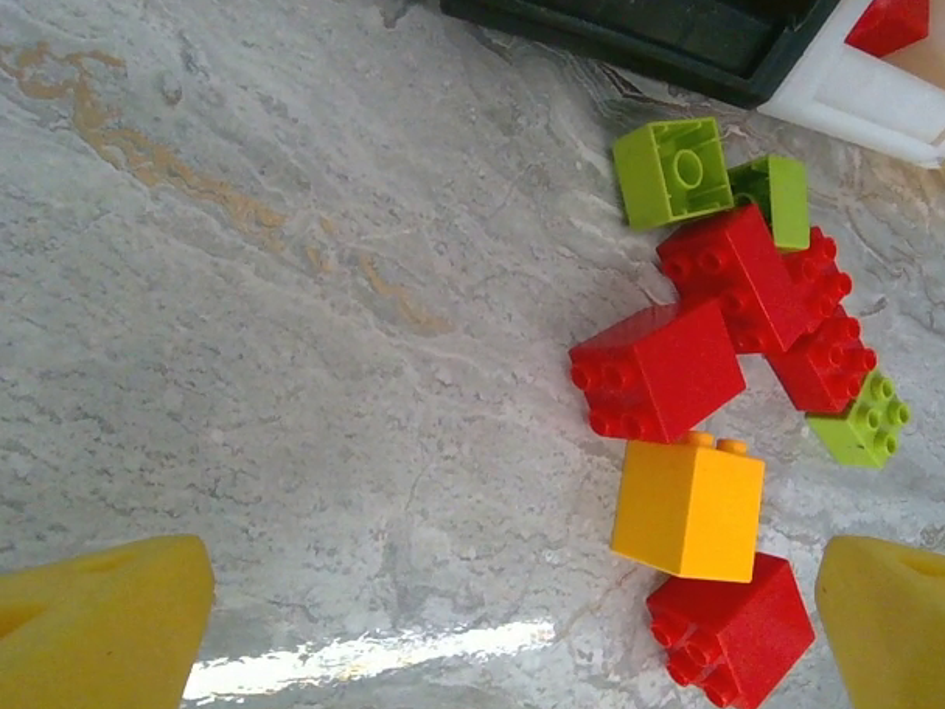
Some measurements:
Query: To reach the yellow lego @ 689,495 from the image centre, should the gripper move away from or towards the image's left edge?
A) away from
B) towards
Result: A)
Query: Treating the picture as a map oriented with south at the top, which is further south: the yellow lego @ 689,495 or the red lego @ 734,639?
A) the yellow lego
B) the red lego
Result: A)
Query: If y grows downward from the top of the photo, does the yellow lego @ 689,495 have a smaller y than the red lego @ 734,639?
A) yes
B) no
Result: A)
